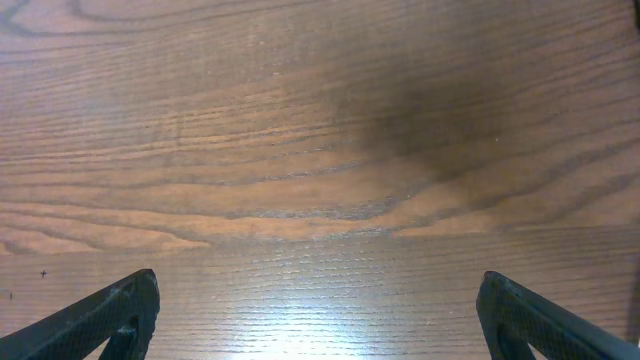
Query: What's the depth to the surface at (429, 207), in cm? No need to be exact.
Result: About 22 cm.
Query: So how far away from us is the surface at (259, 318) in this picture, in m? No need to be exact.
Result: About 0.23 m.
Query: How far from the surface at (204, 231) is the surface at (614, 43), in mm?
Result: About 312 mm.
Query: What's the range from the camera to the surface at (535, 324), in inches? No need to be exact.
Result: About 3 in.
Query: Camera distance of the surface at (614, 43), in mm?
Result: About 209 mm.
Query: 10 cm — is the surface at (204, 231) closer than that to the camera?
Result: No.
